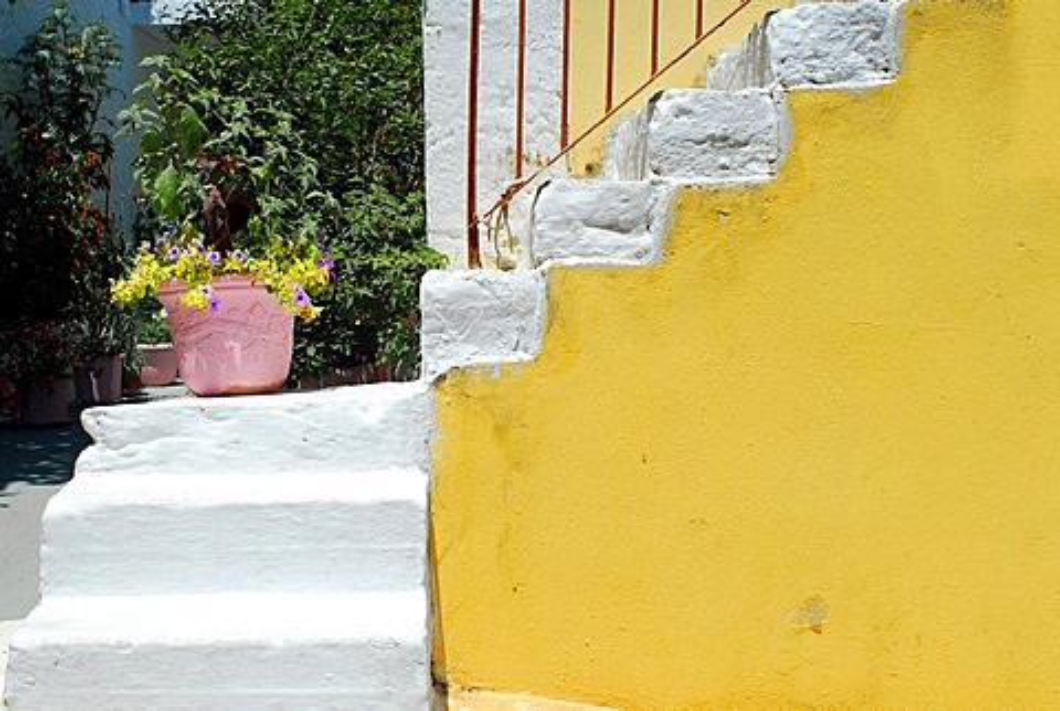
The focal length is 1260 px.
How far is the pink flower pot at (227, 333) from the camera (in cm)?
309.4
